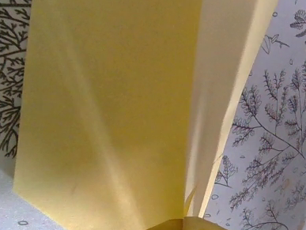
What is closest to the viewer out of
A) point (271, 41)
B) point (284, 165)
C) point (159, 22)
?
point (159, 22)

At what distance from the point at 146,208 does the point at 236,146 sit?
82 mm

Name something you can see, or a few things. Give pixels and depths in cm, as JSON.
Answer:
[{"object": "paper plane", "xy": [121, 72], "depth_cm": 8.4}]

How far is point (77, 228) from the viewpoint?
110mm

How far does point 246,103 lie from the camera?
156mm

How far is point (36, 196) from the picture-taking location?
0.101m

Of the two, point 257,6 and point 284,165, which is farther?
point 284,165

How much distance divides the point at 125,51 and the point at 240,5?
40mm

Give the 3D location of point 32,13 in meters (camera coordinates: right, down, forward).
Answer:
(-0.031, -0.026, 0.083)

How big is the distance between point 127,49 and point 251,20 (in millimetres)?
45

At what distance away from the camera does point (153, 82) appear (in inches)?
3.43

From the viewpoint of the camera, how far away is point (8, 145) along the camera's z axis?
3.59 inches

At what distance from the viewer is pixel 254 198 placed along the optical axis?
0.201m

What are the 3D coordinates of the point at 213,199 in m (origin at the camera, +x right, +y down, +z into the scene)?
(0.034, 0.047, 0.169)

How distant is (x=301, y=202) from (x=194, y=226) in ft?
0.733

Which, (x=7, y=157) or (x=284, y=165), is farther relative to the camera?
(x=284, y=165)

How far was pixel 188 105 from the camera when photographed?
9.5cm

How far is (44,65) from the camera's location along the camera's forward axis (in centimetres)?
8.6
